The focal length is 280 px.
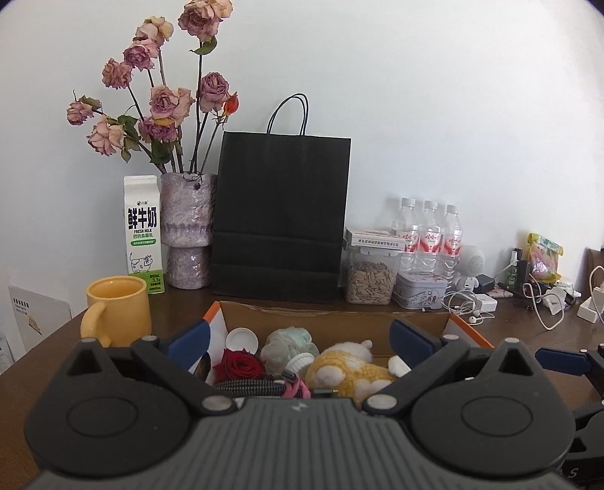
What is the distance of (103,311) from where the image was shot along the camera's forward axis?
288 mm

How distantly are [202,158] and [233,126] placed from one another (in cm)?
10.3

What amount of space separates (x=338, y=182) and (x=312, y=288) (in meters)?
0.211

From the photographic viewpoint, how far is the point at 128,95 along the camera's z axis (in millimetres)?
556

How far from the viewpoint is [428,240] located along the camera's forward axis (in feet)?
2.002

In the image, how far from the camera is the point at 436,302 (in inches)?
21.70

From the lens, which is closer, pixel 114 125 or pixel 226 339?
pixel 226 339

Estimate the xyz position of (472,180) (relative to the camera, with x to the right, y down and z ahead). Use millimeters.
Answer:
(455, -189, 629)

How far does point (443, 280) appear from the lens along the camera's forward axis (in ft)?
1.811

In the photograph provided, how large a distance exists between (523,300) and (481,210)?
27.9cm

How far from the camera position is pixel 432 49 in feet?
1.799

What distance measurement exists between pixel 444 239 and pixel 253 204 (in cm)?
44.8

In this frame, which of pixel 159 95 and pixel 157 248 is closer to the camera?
pixel 159 95

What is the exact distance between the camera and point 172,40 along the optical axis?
52.7 centimetres

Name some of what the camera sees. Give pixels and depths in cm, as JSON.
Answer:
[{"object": "red rose", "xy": [239, 366], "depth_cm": 27.3}]

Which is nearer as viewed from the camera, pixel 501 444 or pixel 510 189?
pixel 501 444

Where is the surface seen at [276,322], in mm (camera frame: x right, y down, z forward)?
(-30, 90, 352)

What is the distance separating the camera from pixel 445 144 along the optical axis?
0.609 metres
